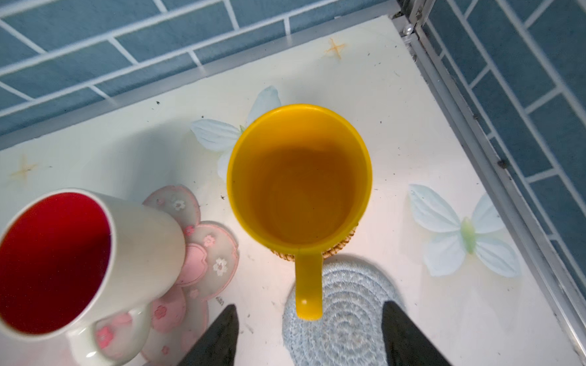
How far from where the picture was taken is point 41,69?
25.5cm

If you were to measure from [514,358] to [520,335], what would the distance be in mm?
19

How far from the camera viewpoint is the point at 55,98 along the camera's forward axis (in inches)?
11.38

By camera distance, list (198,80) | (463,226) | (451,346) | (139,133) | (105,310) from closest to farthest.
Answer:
(105,310) → (451,346) → (463,226) → (139,133) → (198,80)

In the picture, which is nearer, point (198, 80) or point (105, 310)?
point (105, 310)

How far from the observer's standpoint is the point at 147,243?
16.9cm

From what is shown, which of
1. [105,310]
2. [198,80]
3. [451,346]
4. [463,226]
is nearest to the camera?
[105,310]

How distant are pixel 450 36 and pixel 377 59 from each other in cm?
11.9

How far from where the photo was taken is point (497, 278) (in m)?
0.19

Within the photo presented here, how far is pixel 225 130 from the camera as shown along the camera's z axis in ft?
0.85

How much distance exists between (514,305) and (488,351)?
0.04 m

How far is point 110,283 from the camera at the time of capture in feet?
0.47

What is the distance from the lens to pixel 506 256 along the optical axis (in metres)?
0.20

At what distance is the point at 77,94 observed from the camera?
11.54 inches

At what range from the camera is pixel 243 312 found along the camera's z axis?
20.7cm

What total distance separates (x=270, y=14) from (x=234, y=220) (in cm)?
23.5

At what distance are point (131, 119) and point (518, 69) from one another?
0.43 metres

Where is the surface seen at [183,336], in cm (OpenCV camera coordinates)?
(-9.7, 12.8, 20.5)

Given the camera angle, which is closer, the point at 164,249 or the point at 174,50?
the point at 164,249

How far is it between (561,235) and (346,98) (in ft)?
0.89

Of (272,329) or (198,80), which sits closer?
(272,329)

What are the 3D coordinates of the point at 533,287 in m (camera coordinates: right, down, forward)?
(0.219, 0.088, 0.188)

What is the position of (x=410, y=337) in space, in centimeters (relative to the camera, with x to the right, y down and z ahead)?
(3.8, 4.7, 6.9)
